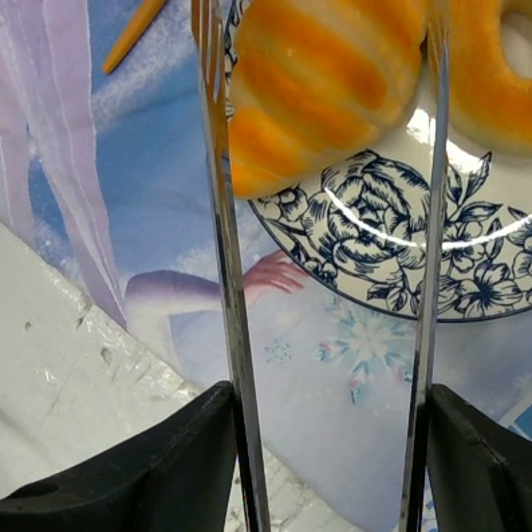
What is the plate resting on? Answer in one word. Tablecloth
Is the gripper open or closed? The gripper is open, with a wide gap between its two fingers.
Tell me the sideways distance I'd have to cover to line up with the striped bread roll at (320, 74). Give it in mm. 4 left
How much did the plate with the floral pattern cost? Can't tell from the photo.
